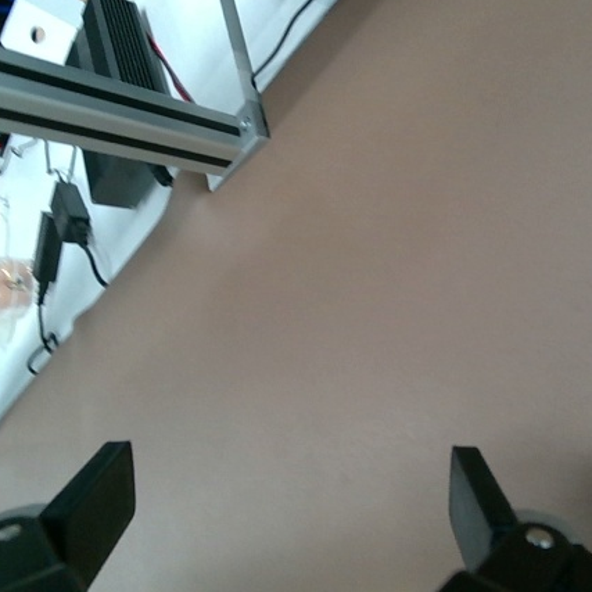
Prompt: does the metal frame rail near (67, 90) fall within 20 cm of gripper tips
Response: no

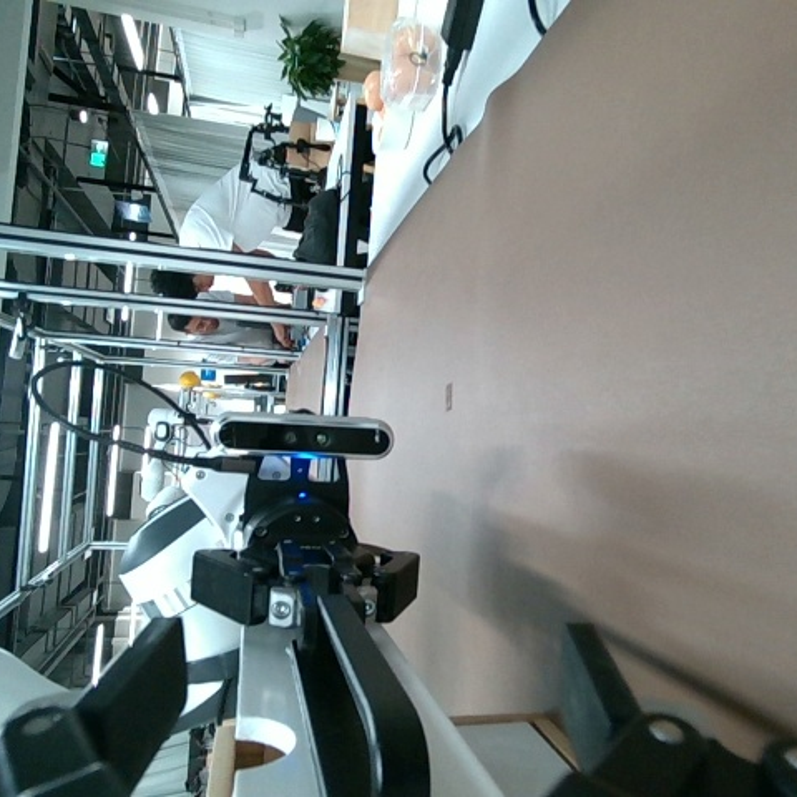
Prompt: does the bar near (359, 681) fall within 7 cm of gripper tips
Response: yes

